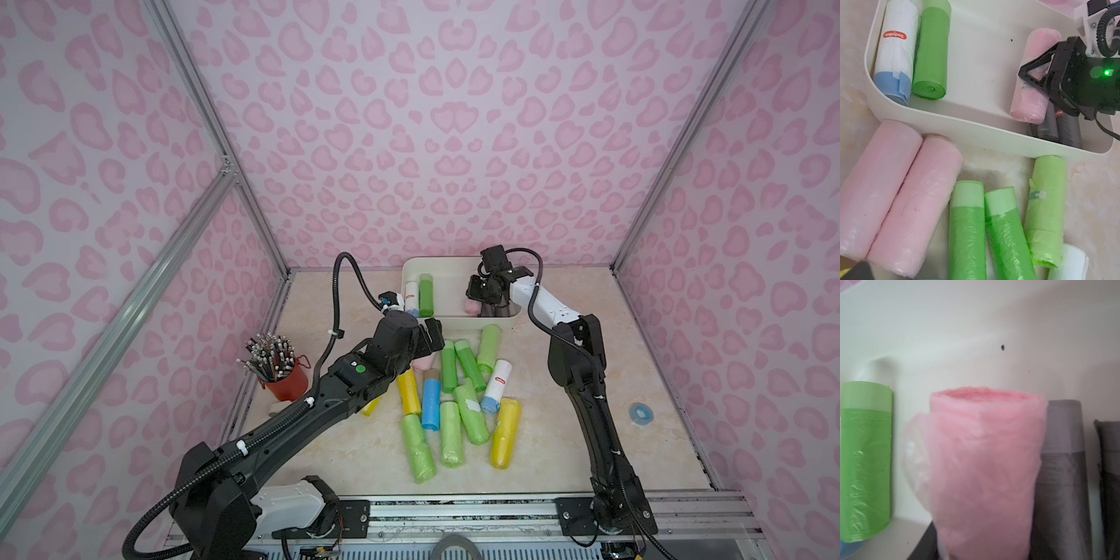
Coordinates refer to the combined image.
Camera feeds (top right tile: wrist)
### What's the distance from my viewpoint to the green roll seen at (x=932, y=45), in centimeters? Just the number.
34.6

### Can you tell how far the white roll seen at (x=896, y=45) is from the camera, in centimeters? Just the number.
32.0

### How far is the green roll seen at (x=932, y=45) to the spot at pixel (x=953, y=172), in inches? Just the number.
6.4

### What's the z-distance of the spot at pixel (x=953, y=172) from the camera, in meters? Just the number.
0.297

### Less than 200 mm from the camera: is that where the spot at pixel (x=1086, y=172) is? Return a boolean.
false

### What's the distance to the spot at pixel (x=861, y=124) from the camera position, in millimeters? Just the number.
318

